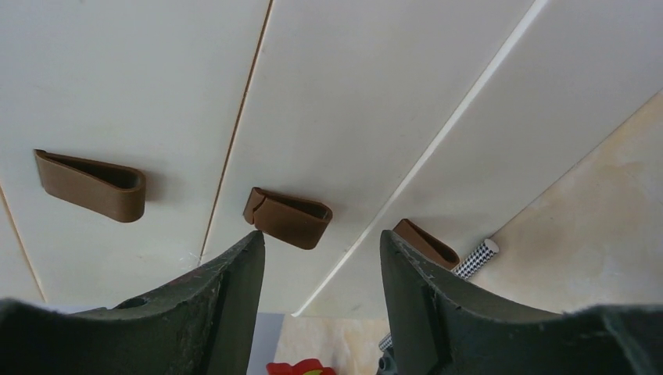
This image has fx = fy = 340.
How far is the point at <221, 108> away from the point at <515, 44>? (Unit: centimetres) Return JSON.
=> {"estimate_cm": 10.0}
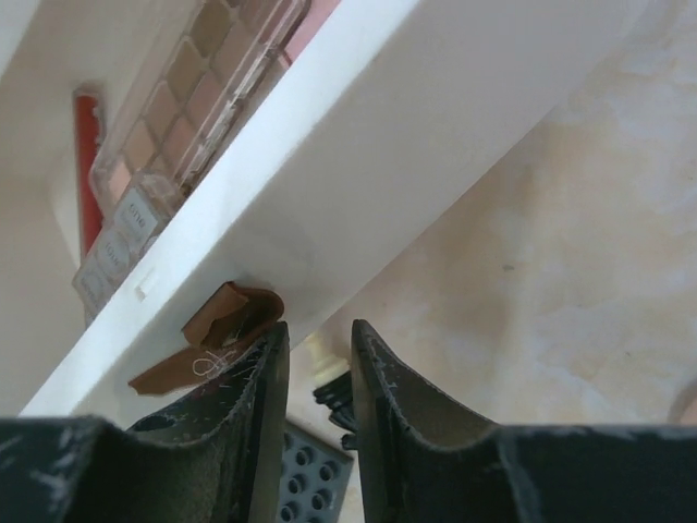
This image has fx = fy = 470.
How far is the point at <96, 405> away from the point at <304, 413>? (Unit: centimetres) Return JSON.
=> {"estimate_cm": 13.5}
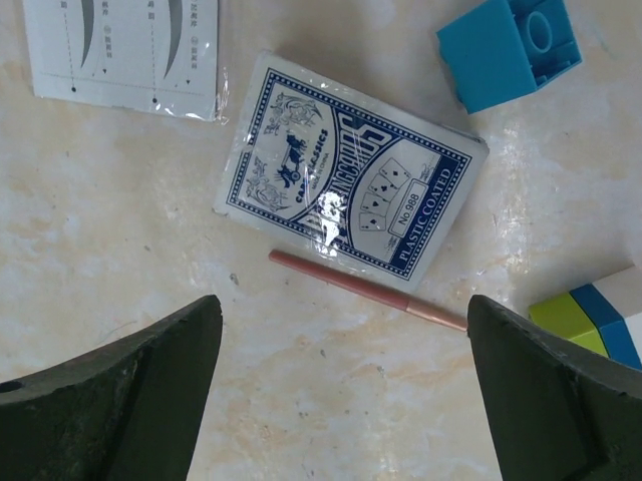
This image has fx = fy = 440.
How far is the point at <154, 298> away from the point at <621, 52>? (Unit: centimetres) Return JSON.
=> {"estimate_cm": 22.8}
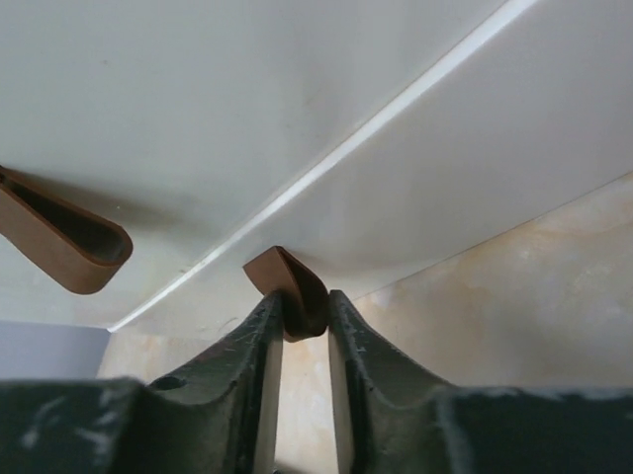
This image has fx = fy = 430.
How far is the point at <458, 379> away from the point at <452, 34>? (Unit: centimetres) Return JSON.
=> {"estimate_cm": 11.0}
